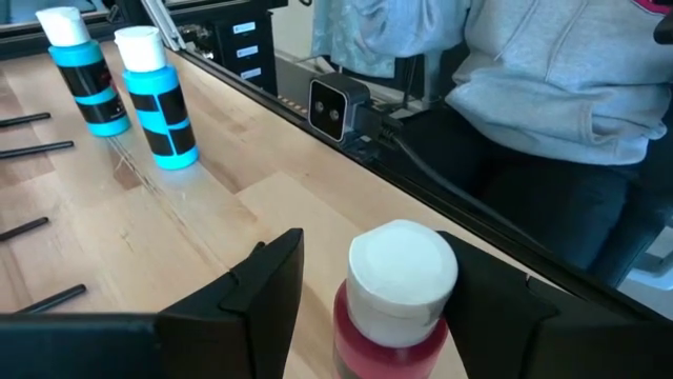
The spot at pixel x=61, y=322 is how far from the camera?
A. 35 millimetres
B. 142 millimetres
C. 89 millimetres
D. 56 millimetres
A
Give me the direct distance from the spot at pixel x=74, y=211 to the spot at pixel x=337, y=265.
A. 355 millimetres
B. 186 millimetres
B
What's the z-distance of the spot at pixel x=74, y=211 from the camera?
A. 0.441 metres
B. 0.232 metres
B
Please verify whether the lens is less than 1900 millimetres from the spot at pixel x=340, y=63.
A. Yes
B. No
B
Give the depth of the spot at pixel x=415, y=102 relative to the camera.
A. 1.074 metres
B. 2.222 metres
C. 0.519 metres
B
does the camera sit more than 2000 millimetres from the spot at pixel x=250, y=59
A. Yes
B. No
B
